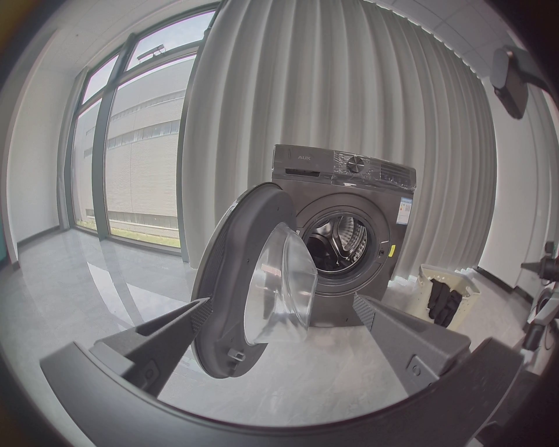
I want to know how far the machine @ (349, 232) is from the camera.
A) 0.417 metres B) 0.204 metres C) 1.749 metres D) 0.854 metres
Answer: D) 0.854 metres
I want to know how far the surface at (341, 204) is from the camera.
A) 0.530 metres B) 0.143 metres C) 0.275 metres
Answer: A) 0.530 metres
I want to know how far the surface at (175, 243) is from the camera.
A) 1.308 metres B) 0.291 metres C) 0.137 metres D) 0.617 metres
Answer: A) 1.308 metres
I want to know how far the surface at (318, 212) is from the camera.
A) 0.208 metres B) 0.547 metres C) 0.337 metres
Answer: B) 0.547 metres
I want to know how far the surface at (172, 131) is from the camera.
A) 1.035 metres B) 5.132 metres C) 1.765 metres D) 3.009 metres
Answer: A) 1.035 metres
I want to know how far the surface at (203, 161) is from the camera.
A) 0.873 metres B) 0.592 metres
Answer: A) 0.873 metres
